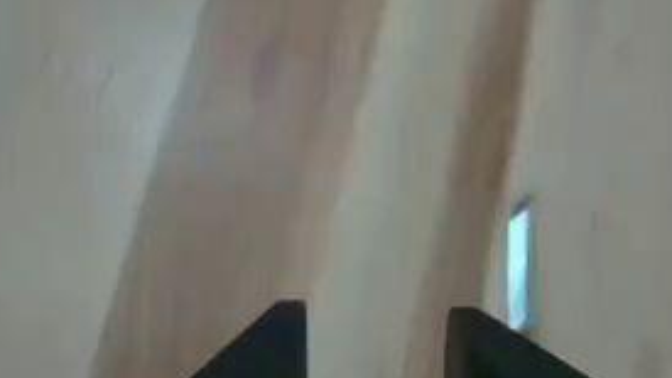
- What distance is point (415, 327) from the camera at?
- about 191 mm
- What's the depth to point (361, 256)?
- about 190 mm
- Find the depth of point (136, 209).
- about 173 mm
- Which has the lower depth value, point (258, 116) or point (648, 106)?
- point (258, 116)
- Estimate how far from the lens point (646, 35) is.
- about 237 mm
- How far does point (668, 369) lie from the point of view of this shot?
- about 215 mm
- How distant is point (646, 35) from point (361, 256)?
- about 115 mm
